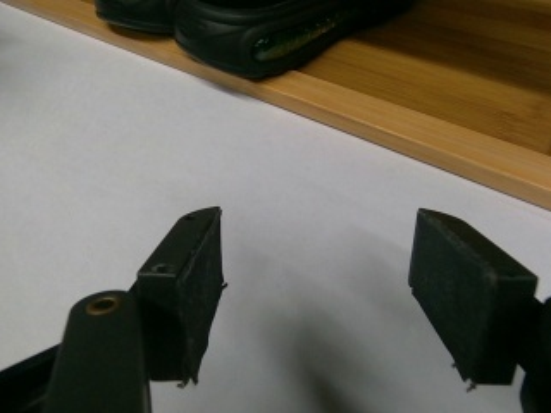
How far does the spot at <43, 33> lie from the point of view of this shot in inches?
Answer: It's about 10.4 inches away.
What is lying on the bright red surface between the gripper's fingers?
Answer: Nothing; the surface is white, not red.
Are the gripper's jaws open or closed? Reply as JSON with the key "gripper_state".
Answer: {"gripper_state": "open"}
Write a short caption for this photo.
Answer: Gripper near black footwear on a wooden board
